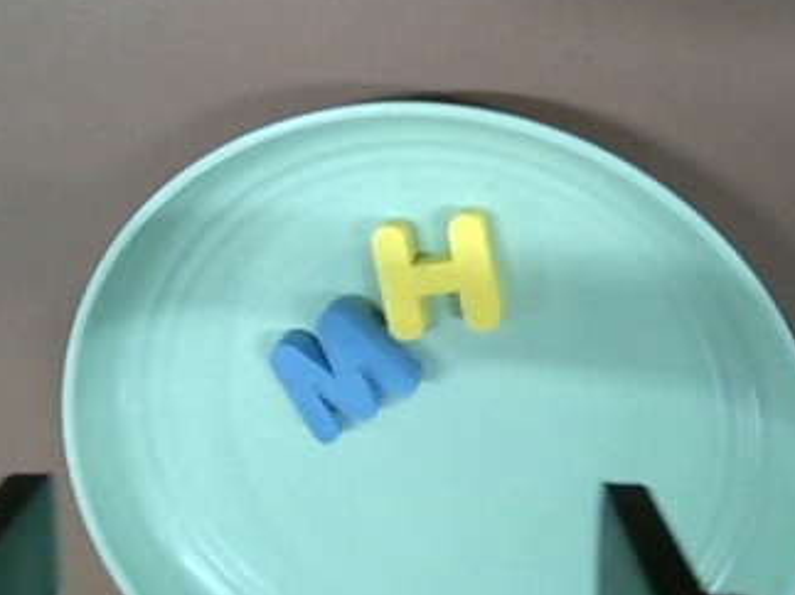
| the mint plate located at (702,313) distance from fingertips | 0.119 meters |
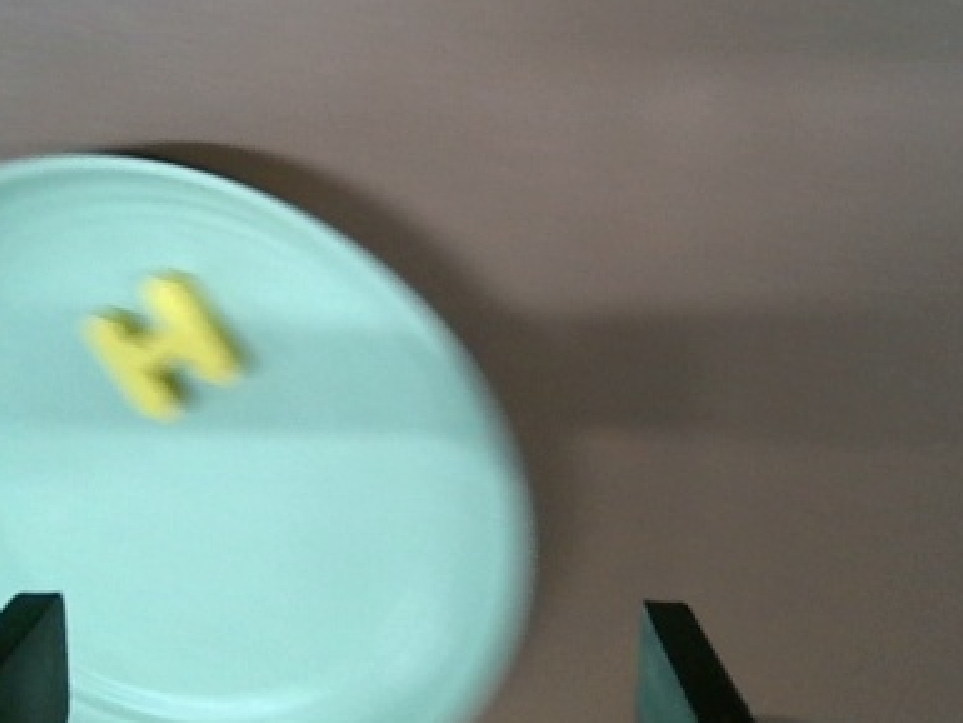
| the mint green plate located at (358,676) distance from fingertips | 0.127 meters |
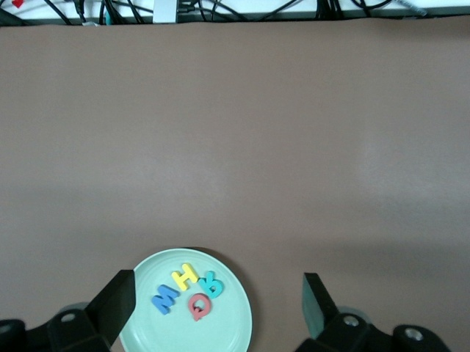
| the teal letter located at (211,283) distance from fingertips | 0.269 meters |
